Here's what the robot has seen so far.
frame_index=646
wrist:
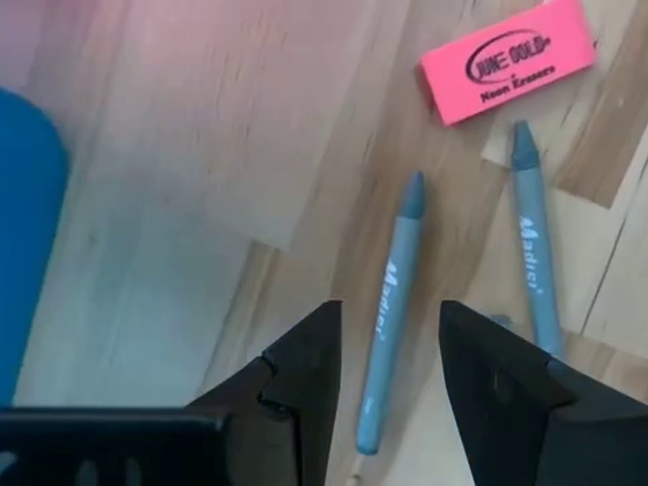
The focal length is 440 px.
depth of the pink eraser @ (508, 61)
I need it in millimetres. Estimated at 118 millimeters.
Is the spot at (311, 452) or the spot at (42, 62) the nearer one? The spot at (311, 452), by the look of it.
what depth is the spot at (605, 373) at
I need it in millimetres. Roughly 135 millimeters.
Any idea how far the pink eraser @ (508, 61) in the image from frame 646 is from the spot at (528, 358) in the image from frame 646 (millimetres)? ~86 millimeters
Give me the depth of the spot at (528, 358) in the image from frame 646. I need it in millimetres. That's 72 millimeters.
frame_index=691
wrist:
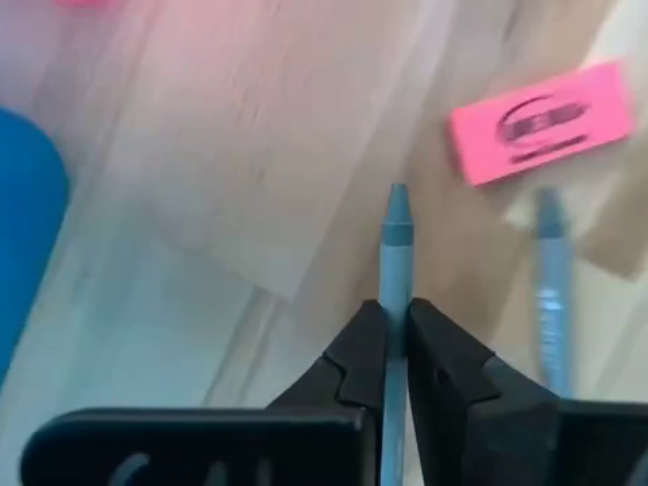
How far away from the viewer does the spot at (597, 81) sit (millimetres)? Close to 110 millimeters.
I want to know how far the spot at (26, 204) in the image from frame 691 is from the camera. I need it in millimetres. Estimated at 127 millimeters.
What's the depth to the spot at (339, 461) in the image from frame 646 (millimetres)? The camera is 144 millimeters from the spot at (339, 461) in the image from frame 646.
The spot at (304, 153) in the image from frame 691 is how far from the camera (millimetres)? Estimated at 124 millimeters.
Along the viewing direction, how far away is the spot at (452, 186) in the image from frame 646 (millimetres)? Roughly 130 millimeters from the viewpoint.
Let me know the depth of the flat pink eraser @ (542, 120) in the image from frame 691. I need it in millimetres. The flat pink eraser @ (542, 120) in the image from frame 691 sits about 112 millimeters away.
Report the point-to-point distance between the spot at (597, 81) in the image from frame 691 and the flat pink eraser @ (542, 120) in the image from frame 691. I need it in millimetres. Around 18 millimeters.
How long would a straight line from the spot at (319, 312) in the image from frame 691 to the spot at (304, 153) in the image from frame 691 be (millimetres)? ~46 millimeters
